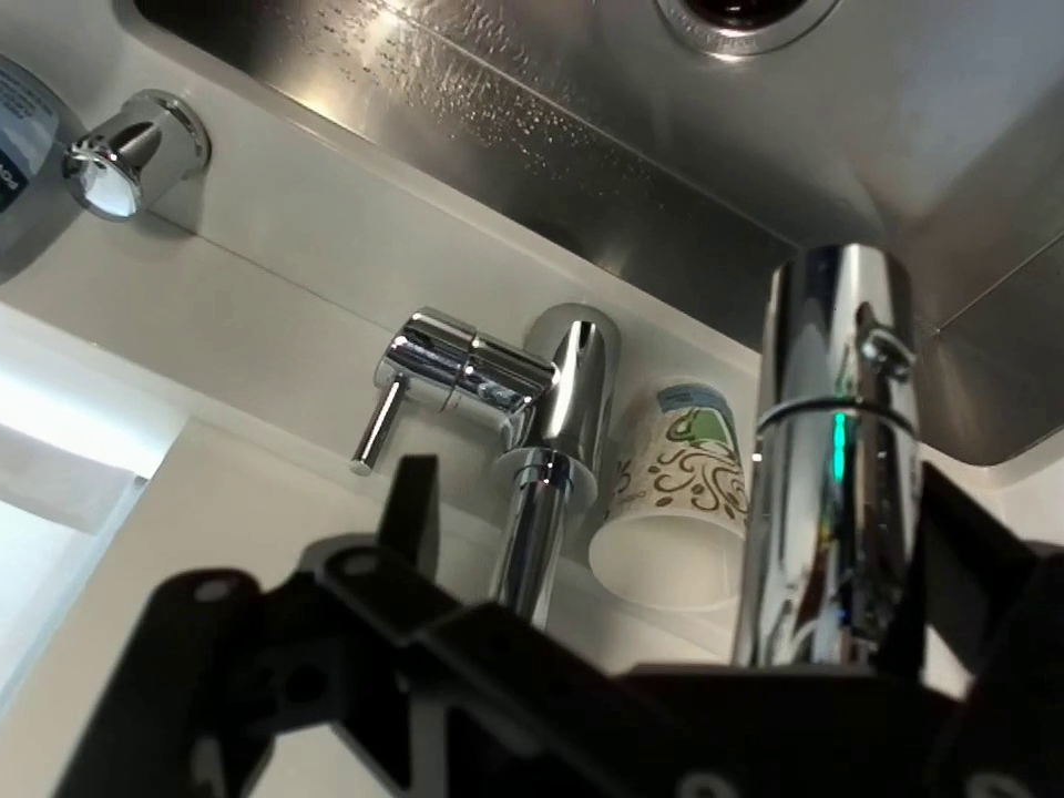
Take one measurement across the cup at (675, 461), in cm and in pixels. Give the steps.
Actual size ~ 12.8 cm
Opposite edges: (660, 607), (684, 381)
Apparent size = sqrt((684 - 660)**2 + (607 - 381)**2) = 227 px
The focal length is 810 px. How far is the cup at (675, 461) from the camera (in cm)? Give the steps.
Distance from the camera = focal length * actual size / apparent size = 810 * 12.8 / 227 = 45.7 cm
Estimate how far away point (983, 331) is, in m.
0.611
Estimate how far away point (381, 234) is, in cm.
44.7
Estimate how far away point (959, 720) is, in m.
0.077
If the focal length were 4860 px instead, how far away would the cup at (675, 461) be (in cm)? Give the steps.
Distance from the camera = focal length * actual size / apparent size = 4860 * 12.8 / 227 = 274.0 cm
